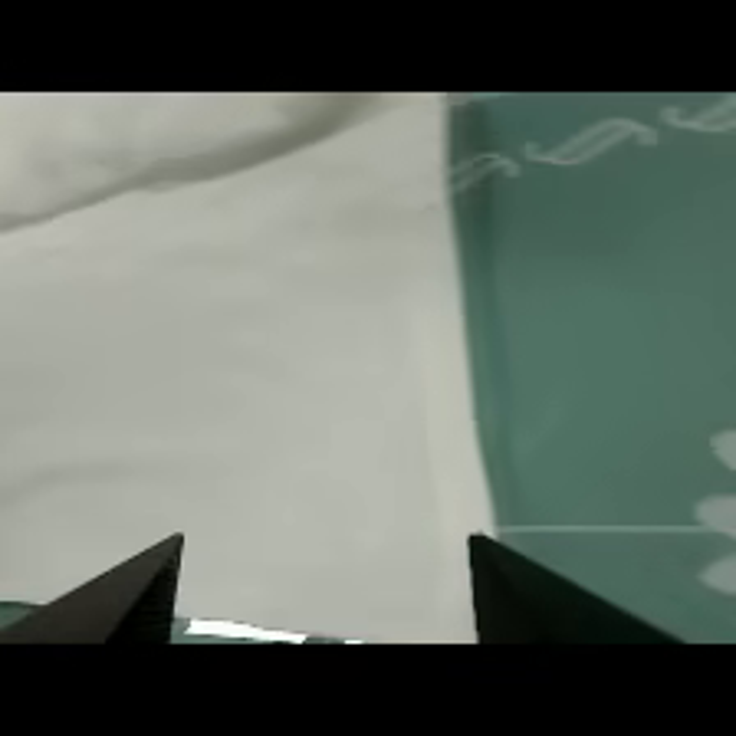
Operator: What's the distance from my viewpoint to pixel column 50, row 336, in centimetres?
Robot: 37.2cm
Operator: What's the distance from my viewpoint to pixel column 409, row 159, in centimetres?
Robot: 24.8cm
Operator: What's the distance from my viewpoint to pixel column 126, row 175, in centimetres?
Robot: 31.7cm
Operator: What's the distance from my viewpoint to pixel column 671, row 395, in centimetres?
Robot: 22.7cm
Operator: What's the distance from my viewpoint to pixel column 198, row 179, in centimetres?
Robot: 29.7cm
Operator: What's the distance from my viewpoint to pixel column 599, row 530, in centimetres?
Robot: 25.2cm
